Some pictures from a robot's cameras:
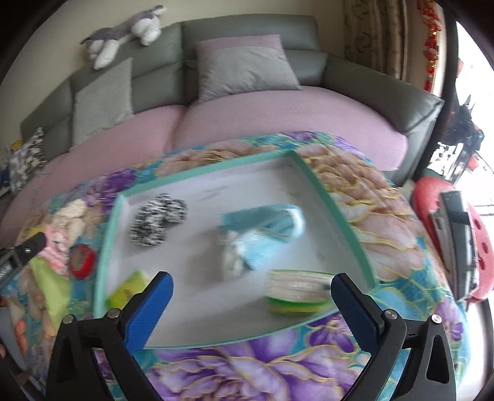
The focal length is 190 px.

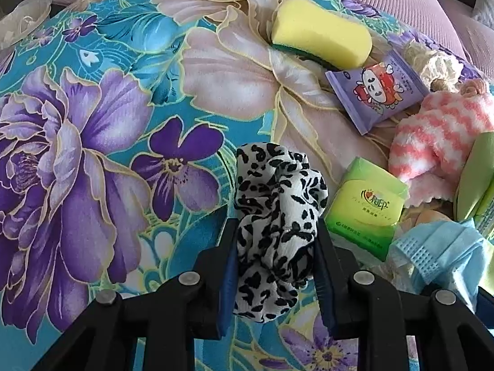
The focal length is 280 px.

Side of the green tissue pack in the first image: left.
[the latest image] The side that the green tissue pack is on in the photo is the right.
